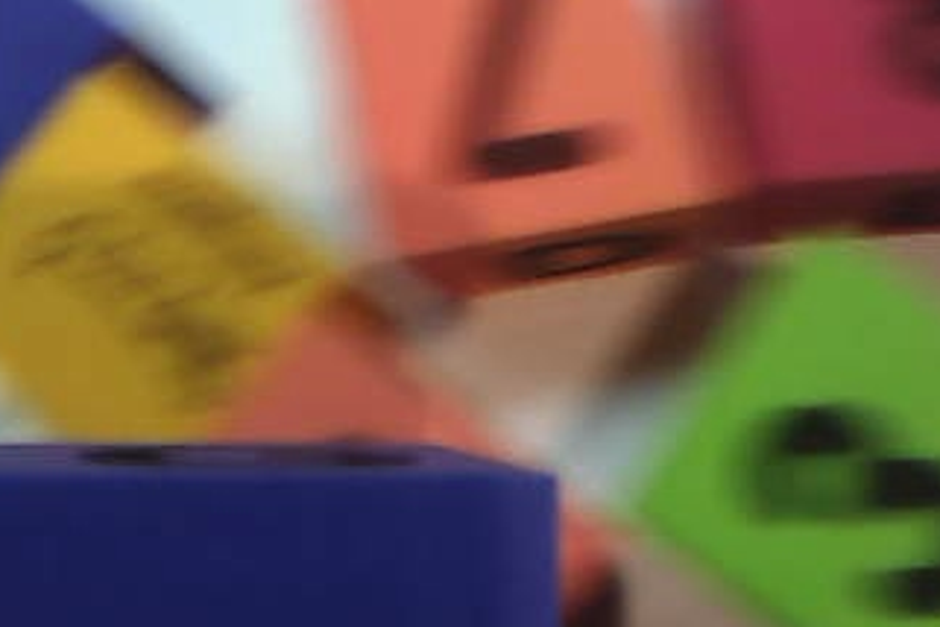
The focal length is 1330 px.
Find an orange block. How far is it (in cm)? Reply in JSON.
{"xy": [531, 147], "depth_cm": 18.5}
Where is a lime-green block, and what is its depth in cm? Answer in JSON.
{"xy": [923, 505], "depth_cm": 16.5}
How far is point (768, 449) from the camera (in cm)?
17.0
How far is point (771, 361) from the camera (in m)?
0.172
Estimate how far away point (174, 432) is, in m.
0.188
